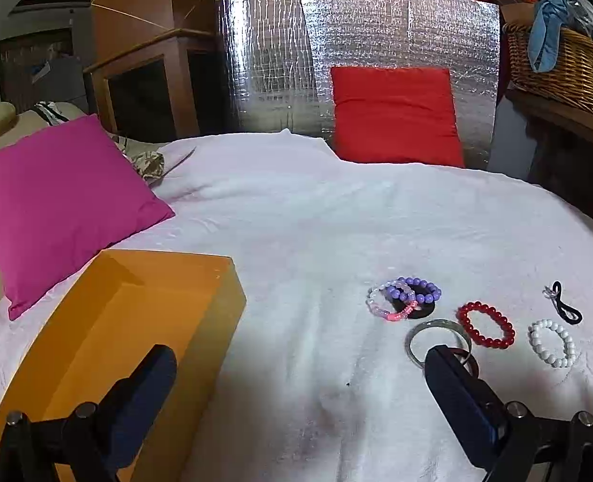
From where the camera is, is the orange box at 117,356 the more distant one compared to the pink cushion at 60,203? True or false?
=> false
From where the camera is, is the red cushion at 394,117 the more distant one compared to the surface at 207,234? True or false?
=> true
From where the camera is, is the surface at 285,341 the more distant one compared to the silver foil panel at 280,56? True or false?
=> false
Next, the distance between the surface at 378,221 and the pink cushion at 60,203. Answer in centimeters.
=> approximately 55.8 cm
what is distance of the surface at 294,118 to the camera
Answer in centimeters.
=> approximately 103.9 cm
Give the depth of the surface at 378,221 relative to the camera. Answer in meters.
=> approximately 0.446 m
